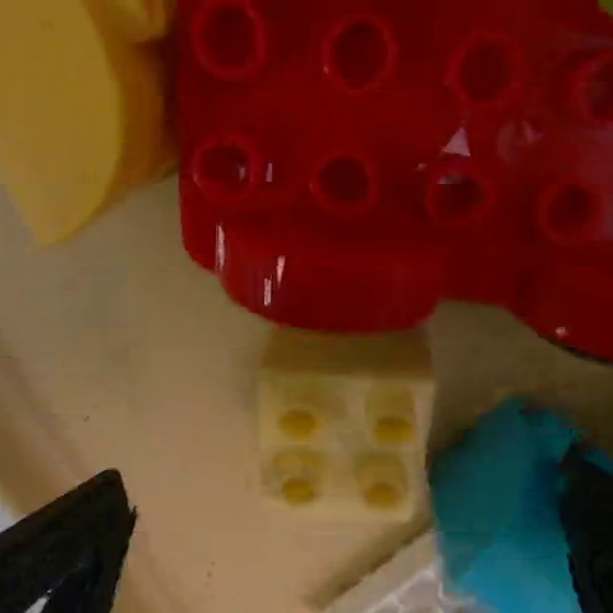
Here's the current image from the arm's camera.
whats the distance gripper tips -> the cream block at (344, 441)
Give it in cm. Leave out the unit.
1.0
